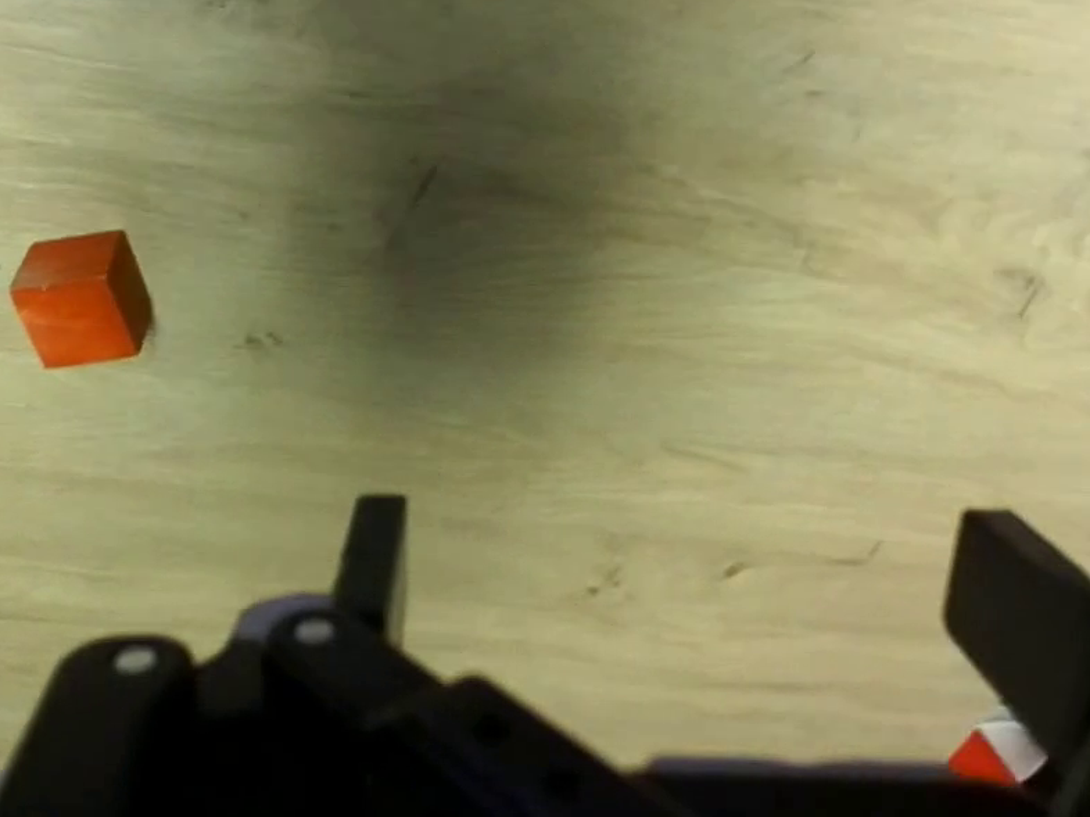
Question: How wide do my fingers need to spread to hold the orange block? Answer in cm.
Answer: 5.2

